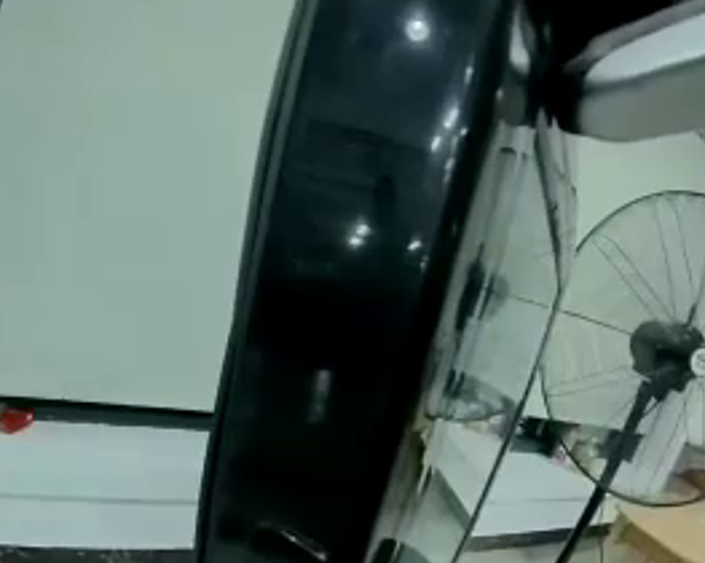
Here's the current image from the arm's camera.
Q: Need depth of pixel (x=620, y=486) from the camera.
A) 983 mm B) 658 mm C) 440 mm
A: A
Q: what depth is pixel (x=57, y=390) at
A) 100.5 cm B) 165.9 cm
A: A
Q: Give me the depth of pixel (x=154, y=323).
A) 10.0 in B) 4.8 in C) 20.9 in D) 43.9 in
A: D
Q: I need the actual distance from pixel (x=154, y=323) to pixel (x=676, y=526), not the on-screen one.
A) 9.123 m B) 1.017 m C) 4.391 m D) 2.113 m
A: D
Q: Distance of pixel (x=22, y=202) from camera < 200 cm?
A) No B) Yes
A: B
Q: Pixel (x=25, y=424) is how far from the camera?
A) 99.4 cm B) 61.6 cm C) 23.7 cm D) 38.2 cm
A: A
